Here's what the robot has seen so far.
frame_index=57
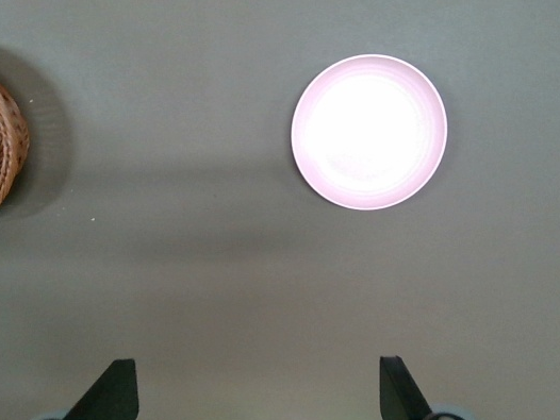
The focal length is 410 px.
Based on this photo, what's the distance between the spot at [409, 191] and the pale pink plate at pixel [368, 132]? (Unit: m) 0.096 m
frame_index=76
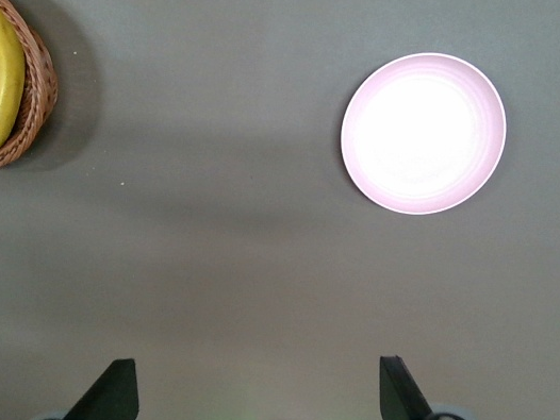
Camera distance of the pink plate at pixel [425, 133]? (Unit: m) 0.505 m
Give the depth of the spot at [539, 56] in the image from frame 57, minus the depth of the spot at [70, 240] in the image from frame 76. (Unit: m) -0.122 m
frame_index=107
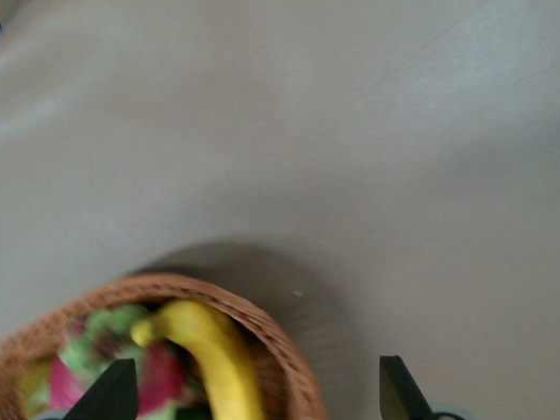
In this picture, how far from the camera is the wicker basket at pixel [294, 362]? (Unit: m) 0.305 m
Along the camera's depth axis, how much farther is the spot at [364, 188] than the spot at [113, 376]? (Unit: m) 0.206 m
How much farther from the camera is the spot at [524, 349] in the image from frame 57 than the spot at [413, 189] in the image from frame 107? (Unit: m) 0.263 m
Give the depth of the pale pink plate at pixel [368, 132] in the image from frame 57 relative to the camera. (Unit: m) 0.537 m
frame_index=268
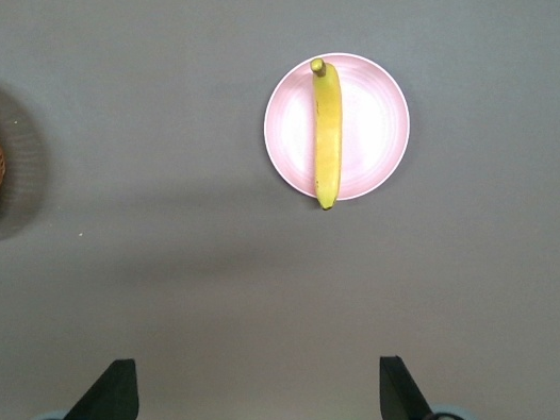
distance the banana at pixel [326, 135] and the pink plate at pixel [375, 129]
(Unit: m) 0.083 m
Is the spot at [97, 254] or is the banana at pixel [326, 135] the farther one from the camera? The spot at [97, 254]
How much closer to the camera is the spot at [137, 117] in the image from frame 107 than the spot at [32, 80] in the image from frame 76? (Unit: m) 0.134 m
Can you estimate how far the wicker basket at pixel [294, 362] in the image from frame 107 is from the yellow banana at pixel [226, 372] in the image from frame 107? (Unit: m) 0.058 m
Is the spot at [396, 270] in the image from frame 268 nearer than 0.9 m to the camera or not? Yes
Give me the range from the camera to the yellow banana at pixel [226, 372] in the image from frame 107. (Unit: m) 0.322 m
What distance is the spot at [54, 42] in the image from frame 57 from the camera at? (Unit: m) 0.556 m
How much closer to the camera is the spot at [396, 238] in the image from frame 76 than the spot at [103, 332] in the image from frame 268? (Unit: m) 0.104 m
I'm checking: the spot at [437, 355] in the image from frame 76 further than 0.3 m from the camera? Yes
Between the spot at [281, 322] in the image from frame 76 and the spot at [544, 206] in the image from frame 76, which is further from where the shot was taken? The spot at [281, 322] in the image from frame 76
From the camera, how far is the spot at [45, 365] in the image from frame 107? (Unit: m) 0.356 m
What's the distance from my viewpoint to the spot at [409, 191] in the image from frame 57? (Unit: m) 0.544 m
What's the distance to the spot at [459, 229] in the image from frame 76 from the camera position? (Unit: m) 0.537 m
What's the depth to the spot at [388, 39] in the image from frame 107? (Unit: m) 0.317 m
